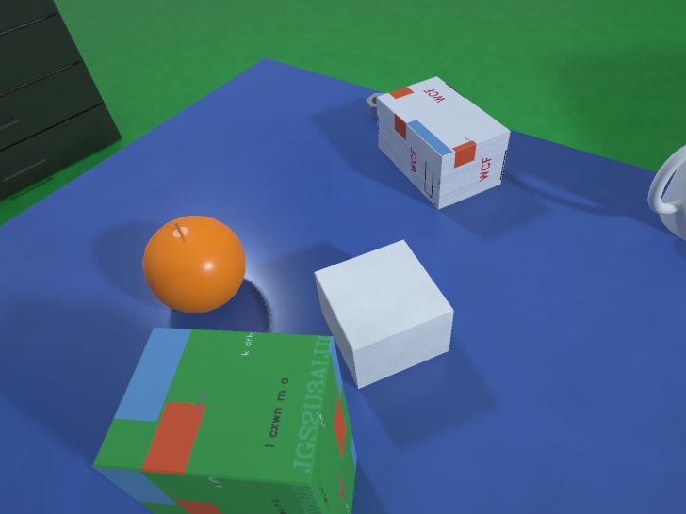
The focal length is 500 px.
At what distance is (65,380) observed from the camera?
0.401 metres

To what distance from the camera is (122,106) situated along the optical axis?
6.312 feet

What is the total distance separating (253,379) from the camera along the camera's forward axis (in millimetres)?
213

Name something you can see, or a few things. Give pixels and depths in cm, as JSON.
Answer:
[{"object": "box", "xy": [383, 312], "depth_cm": 35.0}]

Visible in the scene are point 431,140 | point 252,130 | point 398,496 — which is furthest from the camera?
point 252,130

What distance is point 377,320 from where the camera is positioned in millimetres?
345

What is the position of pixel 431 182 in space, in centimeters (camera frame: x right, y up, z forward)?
(8.6, 7.3, 48.5)

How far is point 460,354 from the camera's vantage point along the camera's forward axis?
38.3 cm

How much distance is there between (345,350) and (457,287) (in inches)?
4.85

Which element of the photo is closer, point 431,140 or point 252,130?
point 431,140

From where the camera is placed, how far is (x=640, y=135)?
1.516m

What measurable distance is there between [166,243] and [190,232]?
0.020m

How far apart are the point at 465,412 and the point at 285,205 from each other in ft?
0.918

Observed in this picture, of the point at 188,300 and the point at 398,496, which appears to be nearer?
the point at 398,496

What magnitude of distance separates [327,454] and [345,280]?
0.170 meters

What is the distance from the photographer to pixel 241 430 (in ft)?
0.651

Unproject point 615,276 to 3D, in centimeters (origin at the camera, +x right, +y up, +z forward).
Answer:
(23.3, -1.6, 42.0)

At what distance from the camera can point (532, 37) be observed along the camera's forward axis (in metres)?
2.005
